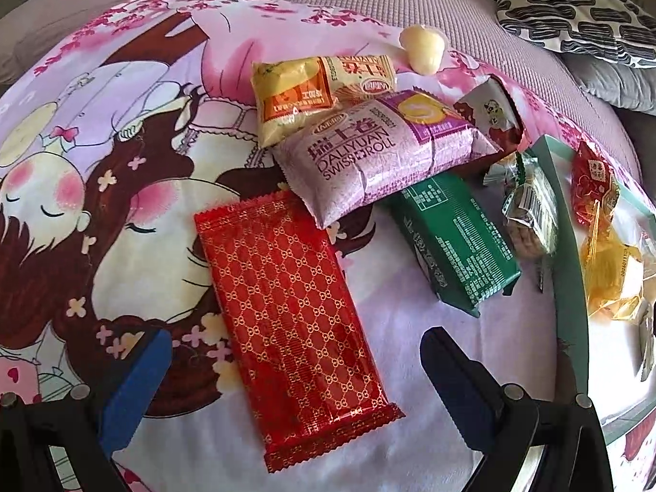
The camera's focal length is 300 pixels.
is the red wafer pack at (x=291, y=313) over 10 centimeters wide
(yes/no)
No.
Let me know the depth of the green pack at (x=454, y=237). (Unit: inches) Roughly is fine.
5 inches.
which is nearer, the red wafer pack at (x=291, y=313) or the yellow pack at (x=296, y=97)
The red wafer pack.
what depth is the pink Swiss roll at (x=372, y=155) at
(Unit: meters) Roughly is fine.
0.12 meters.
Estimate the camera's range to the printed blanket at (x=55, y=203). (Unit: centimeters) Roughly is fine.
14 centimeters.
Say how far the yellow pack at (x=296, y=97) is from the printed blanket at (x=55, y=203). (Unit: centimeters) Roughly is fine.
16 centimeters.
